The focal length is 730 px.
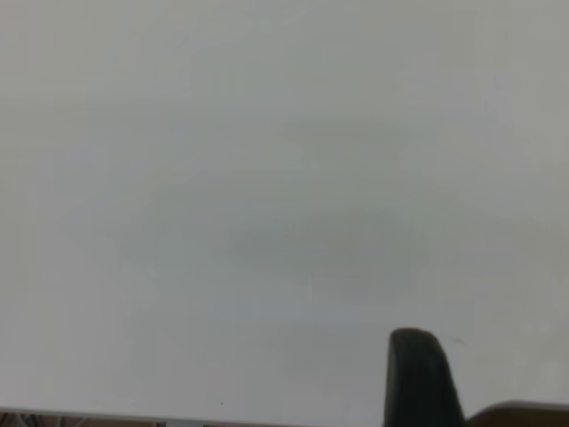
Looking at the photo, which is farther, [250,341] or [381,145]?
[381,145]

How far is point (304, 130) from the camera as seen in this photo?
0.542m

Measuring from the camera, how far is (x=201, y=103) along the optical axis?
0.555 m

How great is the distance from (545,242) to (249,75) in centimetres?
24.9

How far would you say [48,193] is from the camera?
52.5 cm

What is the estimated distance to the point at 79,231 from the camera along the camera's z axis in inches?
20.12

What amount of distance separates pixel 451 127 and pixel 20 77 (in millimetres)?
330

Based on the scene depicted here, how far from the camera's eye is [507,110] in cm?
54.5

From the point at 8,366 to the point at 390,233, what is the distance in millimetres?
264

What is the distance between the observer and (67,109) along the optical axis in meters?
0.556

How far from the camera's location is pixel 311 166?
20.81 inches

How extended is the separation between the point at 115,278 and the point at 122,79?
164mm

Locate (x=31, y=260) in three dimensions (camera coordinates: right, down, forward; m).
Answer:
(-0.172, 0.032, 0.503)

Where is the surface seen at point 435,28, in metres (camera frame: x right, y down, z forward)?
(0.120, -0.147, 0.580)

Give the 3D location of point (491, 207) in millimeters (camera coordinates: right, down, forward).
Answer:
(144, -4, 510)

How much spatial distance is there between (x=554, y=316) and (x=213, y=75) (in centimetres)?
30.1

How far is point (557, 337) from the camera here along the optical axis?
0.468m

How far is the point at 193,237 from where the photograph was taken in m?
0.507

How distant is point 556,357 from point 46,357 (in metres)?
0.324

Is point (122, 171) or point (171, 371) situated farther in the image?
point (122, 171)

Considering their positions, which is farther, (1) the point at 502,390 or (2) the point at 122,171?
(2) the point at 122,171
